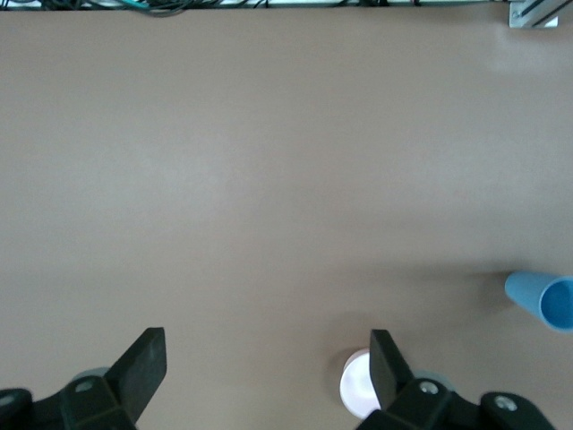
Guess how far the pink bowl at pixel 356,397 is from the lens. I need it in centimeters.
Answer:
The pink bowl at pixel 356,397 lies at roughly 61.3 centimeters from the camera.
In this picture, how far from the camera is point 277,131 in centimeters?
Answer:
Point 277,131 sits 60.1 centimeters from the camera.
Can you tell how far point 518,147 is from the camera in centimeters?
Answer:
From the lens, point 518,147 is about 59.8 centimeters away.
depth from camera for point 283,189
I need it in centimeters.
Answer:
Measured from the camera, point 283,189 is 60.7 centimeters away.
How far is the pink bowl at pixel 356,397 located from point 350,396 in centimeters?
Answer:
The distance separating the pink bowl at pixel 356,397 and point 350,396 is roughly 1.4 centimeters.
